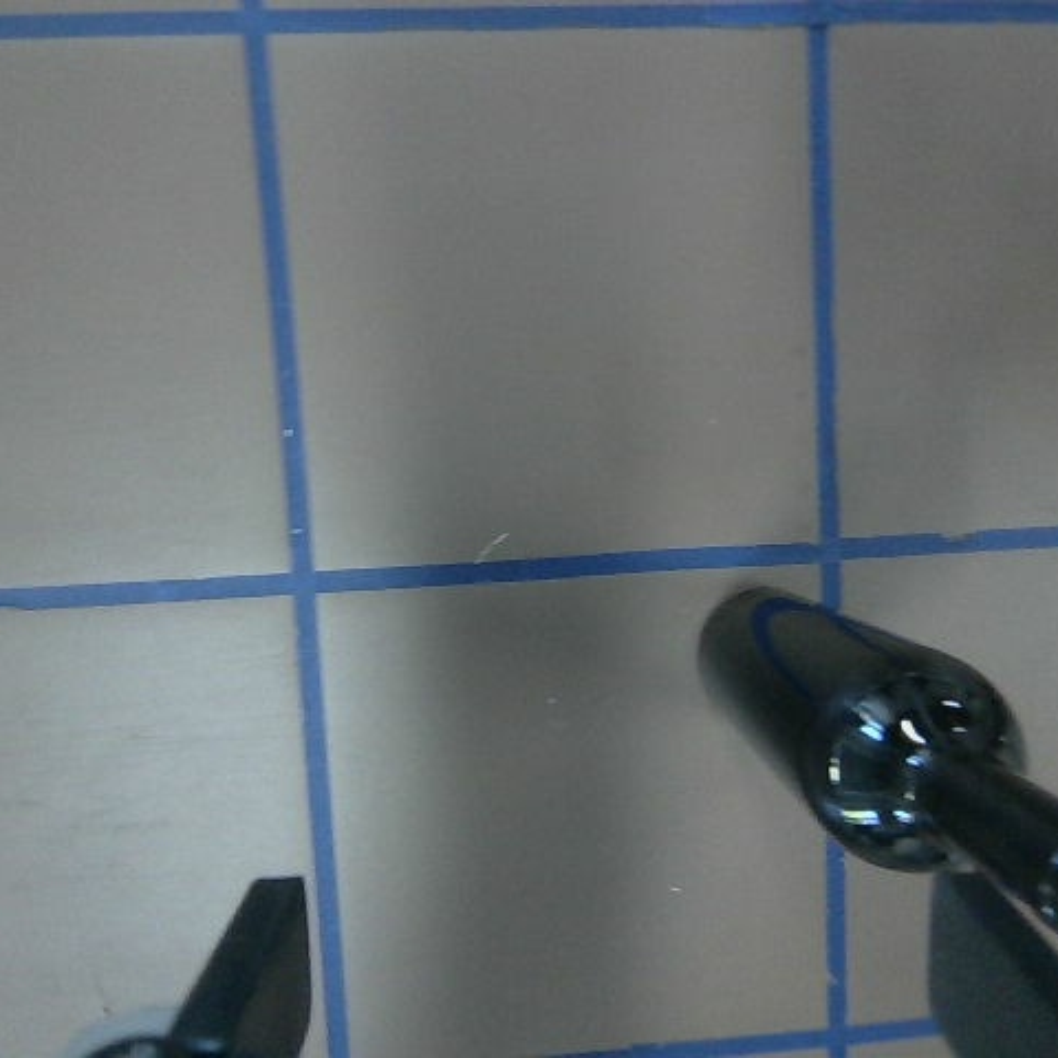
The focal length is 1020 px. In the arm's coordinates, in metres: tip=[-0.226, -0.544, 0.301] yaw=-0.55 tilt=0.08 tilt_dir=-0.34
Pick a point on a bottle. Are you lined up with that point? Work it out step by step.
Bottle: pixel (891, 737)
Spot straight below the gripper: (506, 600)
Offset right in the picture ≈ 0.108 m
Offset up in the picture ≈ -0.019 m
Picture right, in the arm's axes = (cos(yaw), sin(yaw)) = (cos(-0.55), sin(-0.55)) = (0.853, -0.523)
Picture up, in the arm's axes = (-sin(yaw), cos(yaw)) = (0.523, 0.853)
Move = offset right × picture right + offset up × picture up = 0.108 × (0.853, -0.523) + (-0.019) × (0.523, 0.853) = (0.082, -0.073) m
New position = tip + move = (-0.226, -0.544) + (0.082, -0.073) = (-0.144, -0.617) m
Distance to move = √(0.082² + (-0.073)²) = 0.110 m
Lined up (within 0.02 m)? 0.110 ≥ 0.02, so no
